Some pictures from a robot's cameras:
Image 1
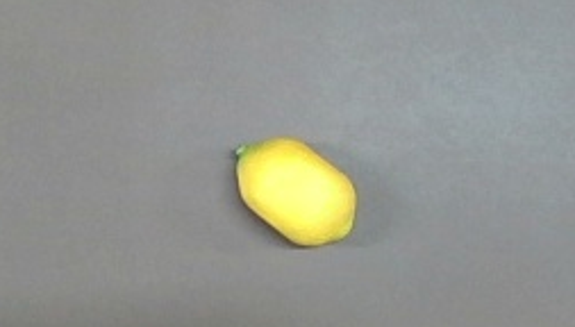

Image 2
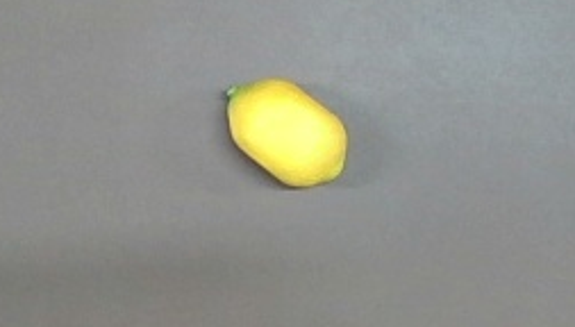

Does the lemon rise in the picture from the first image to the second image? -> yes
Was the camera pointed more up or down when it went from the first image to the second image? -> down
